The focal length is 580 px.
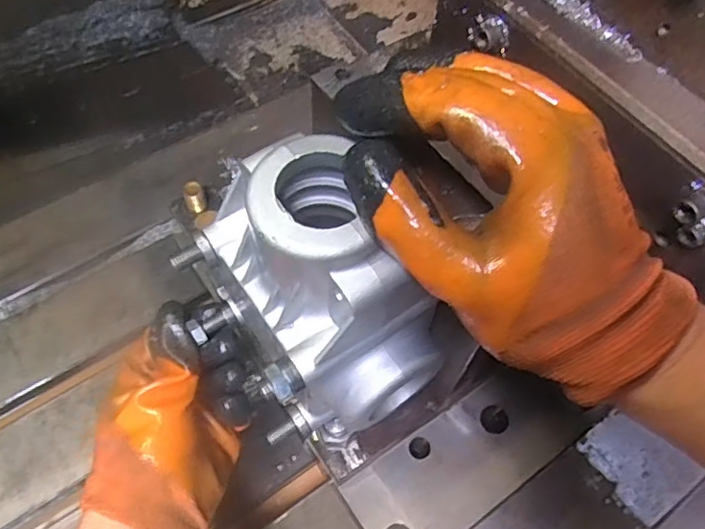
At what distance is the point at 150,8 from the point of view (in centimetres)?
134.5

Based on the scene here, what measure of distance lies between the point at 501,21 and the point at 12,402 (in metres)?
0.517

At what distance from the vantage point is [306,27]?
1.620 m

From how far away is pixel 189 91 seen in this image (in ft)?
4.274

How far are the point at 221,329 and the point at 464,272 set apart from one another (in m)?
0.190

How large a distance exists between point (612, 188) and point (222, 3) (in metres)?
1.548

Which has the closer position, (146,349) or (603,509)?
(146,349)

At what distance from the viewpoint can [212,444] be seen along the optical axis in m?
0.354

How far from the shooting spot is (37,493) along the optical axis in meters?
0.479

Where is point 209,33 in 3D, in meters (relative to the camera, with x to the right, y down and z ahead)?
(-0.379, -0.612, 1.528)

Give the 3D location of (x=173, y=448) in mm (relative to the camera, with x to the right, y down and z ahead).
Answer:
(-100, 103, 324)

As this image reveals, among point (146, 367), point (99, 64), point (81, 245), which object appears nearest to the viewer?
point (146, 367)

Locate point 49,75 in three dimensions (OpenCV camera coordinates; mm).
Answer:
(-633, -395, 1207)

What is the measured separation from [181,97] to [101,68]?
0.597 feet

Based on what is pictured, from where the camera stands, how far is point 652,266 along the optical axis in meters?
0.212

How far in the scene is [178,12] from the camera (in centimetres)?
145.4

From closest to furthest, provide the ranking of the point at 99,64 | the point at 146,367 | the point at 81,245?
1. the point at 146,367
2. the point at 81,245
3. the point at 99,64

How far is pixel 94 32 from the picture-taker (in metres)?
1.308

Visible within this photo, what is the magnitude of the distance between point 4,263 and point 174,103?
2.566 ft

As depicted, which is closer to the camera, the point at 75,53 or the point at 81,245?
the point at 81,245

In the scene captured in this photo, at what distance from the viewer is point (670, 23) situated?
35.2cm

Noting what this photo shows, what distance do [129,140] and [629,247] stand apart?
1.077 m

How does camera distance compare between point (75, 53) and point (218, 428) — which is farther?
point (75, 53)
